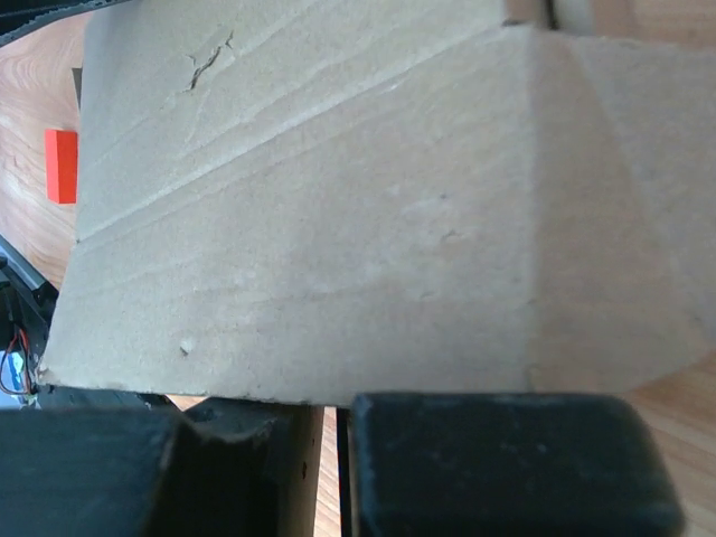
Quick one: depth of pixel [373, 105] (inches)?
3.6 inches or so.
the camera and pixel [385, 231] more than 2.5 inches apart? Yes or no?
yes
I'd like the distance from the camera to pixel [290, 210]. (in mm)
Roughly 100 millimetres.
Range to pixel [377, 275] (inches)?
About 3.3 inches.
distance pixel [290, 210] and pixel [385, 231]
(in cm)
Roughly 2.4 centimetres.
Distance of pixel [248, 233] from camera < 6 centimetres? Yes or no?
no
